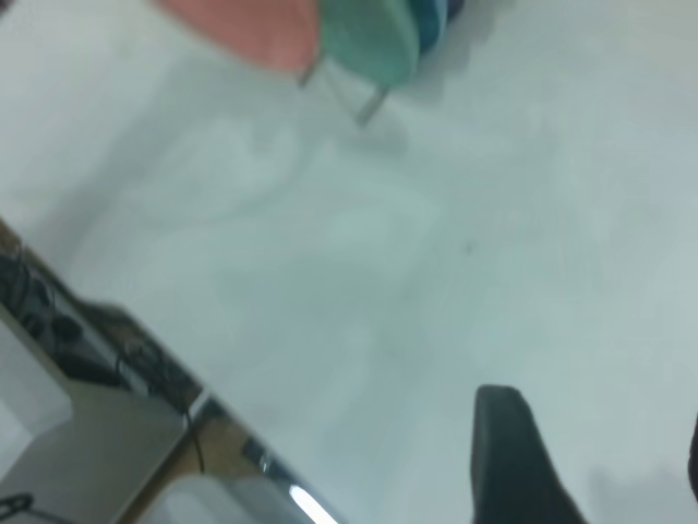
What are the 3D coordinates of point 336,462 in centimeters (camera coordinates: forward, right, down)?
(54.3, -0.5, 15.9)

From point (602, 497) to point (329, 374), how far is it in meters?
0.227

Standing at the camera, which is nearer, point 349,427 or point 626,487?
point 626,487

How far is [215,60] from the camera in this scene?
0.726 metres

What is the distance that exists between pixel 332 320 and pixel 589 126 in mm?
271

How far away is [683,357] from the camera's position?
0.477 metres

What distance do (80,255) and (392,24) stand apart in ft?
1.340

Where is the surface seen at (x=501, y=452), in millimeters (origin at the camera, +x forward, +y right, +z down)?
(98, 23, 27)

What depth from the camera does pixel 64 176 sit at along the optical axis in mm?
752

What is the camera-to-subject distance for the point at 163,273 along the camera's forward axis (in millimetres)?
663

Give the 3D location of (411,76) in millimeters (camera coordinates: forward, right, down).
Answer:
(573, 59, -164)

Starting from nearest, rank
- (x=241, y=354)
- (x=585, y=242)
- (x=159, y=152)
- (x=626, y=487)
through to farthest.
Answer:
(x=626, y=487)
(x=585, y=242)
(x=241, y=354)
(x=159, y=152)

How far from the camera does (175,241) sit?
0.669 metres

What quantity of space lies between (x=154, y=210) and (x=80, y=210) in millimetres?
97

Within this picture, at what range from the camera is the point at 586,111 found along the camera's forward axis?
0.560 metres

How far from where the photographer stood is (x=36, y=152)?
78.0 centimetres

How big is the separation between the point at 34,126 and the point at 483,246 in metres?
0.561

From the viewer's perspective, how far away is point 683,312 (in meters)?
0.487

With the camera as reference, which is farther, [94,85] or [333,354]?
[94,85]

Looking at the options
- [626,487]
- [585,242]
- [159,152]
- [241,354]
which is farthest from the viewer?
[159,152]

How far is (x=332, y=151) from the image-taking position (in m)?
0.637

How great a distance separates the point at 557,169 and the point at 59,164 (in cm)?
54.2

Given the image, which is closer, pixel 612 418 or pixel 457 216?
pixel 612 418
